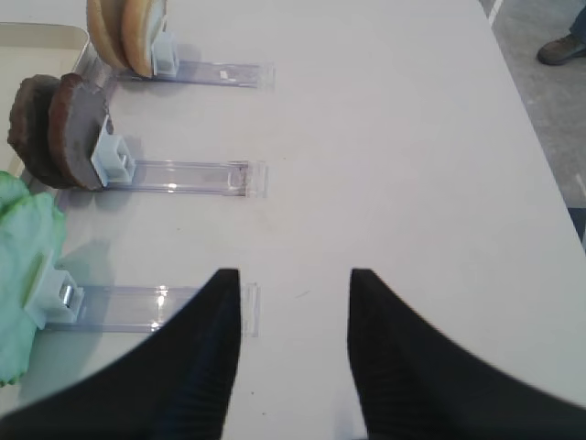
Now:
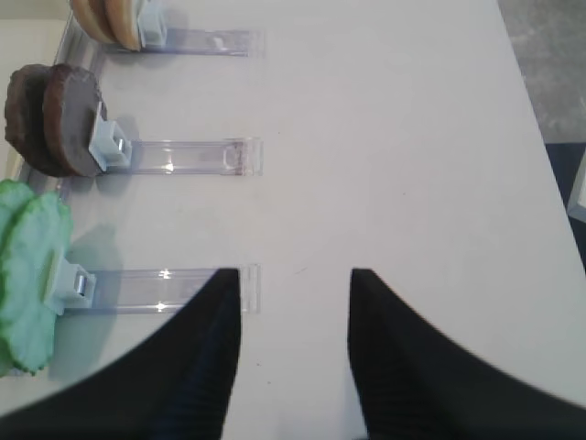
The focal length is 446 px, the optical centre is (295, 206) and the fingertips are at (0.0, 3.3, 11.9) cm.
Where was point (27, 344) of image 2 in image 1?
[1, 349]
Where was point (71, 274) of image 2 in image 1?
[58, 281]
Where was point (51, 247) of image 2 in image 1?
[40, 250]
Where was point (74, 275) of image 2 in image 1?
[61, 282]
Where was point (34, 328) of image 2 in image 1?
[10, 334]
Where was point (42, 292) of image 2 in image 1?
[24, 297]
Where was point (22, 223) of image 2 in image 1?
[13, 213]
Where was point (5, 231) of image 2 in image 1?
out of view
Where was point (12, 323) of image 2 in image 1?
out of view
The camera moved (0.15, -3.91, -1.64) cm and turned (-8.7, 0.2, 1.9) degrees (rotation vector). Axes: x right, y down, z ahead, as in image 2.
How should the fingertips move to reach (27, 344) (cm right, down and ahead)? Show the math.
Same point in image 1: (1, 349)
Lens distortion: small
Without the rotation = (1, 349) rotated by (8.7, -0.2, -1.9) degrees = (13, 287)
Shift in y = 287 - 344 = -57 px
Pixels from centre = 287 - 206 = 81 px
Depth = (focal length * move down - pixels from centre * move ahead) / shift = (446 * (-3.91) - 81 * (-1.64)) / (-57) = (-1743.86 - (-132.84)) / (-57) = -1611.02 / (-57) = 28.3 cm
Right of the camera: about -16.9 cm
Down from the camera: about 8.6 cm
From the fingertips = (right, down, depth) - fingertips = (-16.9, 8.6, 28.3) - (0.0, 3.3, 11.9) = (-16.9, 5.3, 16.4) cm
Would closing now pinch that exact spot? no
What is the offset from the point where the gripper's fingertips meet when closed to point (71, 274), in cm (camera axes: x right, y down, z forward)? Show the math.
Same point in image 1: (58, 281)
Lens distortion: small
Without the rotation = (58, 281) rotated by (8.7, -0.2, -1.9) degrees = (61, 220)
Shift in y = 220 - 274 = -54 px
Pixels from centre = 220 - 206 = 14 px
Depth = (focal length * move down - pixels from centre * move ahead) / shift = (446 * (-3.91) - 14 * (-1.64)) / (-54) = (-1743.86 - (-22.96)) / (-54) = -1720.9 / (-54) = 31.9 cm
Right of the camera: about -15.8 cm
Down from the camera: about 4.8 cm
From the fingertips = (right, down, depth) - fingertips = (-15.8, 4.8, 31.9) - (0.0, 3.3, 11.9) = (-15.8, 1.5, 20.0) cm
Would closing now pinch that exact spot? no
